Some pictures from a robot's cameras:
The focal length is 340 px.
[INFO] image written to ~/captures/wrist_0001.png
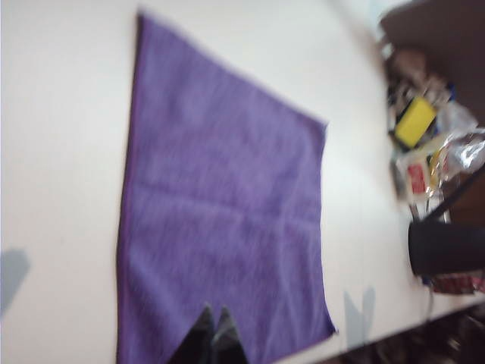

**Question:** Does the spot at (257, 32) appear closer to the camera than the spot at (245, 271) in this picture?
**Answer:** No

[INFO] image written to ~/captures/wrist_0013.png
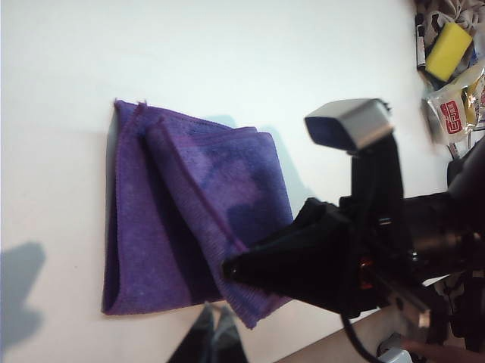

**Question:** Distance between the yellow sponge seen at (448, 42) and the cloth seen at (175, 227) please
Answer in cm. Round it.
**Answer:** 76 centimeters

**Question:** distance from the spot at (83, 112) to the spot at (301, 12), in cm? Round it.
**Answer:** 32 centimeters

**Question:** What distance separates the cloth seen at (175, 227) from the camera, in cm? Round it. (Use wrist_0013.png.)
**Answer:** 26 centimeters

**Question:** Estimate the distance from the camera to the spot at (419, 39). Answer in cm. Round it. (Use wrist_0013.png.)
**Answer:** 77 centimeters

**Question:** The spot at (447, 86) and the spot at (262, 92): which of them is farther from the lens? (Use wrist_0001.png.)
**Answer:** The spot at (447, 86)

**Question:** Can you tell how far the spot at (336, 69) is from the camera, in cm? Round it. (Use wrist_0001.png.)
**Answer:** 60 centimeters

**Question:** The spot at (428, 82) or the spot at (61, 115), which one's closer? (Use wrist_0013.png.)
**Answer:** The spot at (61, 115)

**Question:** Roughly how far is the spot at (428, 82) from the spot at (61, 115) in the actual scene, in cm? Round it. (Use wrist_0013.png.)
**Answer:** 80 centimeters

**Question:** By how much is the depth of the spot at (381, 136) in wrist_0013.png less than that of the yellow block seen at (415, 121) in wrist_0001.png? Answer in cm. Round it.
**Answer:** 63 centimeters

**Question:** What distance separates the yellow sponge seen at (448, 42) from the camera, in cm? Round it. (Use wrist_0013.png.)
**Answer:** 74 centimeters

